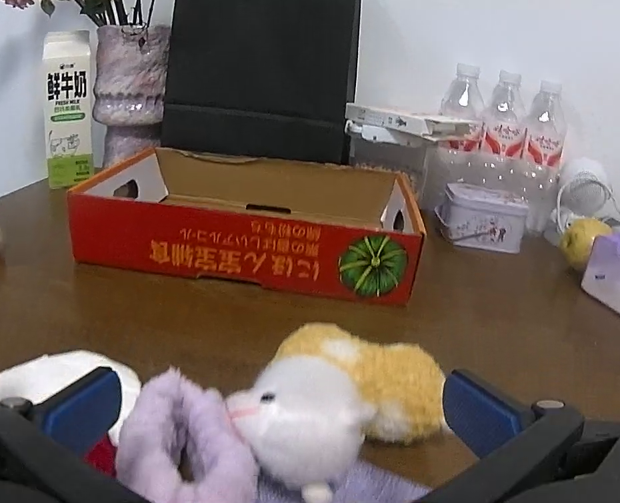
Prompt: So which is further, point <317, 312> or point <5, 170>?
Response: Point <5, 170>, it's more distant.

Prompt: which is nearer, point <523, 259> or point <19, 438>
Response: point <19, 438>

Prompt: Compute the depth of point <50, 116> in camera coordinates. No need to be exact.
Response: Looks like 0.62 meters.

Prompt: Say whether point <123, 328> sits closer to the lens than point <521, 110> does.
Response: yes

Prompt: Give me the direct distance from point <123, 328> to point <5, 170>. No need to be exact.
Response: About 0.74 meters apart.

